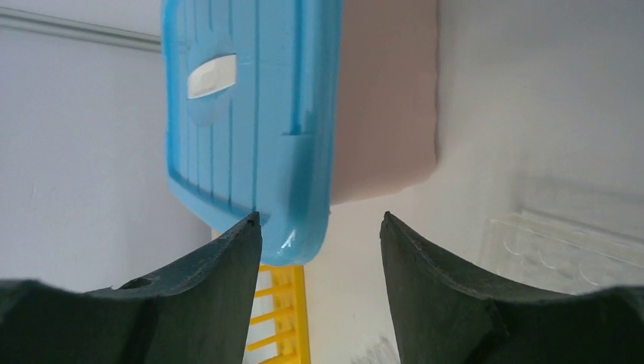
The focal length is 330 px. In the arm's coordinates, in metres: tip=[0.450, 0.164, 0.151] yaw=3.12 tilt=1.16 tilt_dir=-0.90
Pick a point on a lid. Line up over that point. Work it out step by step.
Lid: pixel (251, 49)
Where the gripper would land: (321, 219)
Offset right in the image ~ -0.061 m
Offset up in the image ~ 0.088 m
Image right, in the arm's axes = (cos(yaw), sin(yaw)) = (cos(3.12), sin(3.12)) = (-1.000, 0.022)
Image up, in the arm's axes = (-sin(yaw), cos(yaw)) = (-0.022, -1.000)
Move = offset right * image right + offset up * image up = -0.061 * (-1.000, 0.022) + 0.088 * (-0.022, -1.000) = (0.059, -0.089) m
Target = tip + move = (0.450, 0.164) + (0.059, -0.089) = (0.509, 0.075) m
Length of the move = sqrt(0.059**2 + (-0.089)**2) = 0.107 m
Already lined up (within 0.02 m)? 0.107 >= 0.02, so no
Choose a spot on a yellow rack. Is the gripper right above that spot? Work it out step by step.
Yellow rack: pixel (287, 315)
Where the gripper would land: (321, 219)
Offset right in the image ~ -0.267 m
Offset up in the image ~ -0.203 m
Image right, in the arm's axes = (cos(yaw), sin(yaw)) = (cos(3.12), sin(3.12)) = (-1.000, 0.022)
Image up, in the arm's axes = (-sin(yaw), cos(yaw)) = (-0.022, -1.000)
Move = offset right * image right + offset up * image up = -0.267 * (-1.000, 0.022) + (-0.203) * (-0.022, -1.000) = (0.271, 0.197) m
Target = tip + move = (0.450, 0.164) + (0.271, 0.197) = (0.721, 0.361) m
Length of the move = sqrt(0.271**2 + 0.197**2) = 0.335 m
Lined up (within 0.02 m)? 0.335 >= 0.02, so no
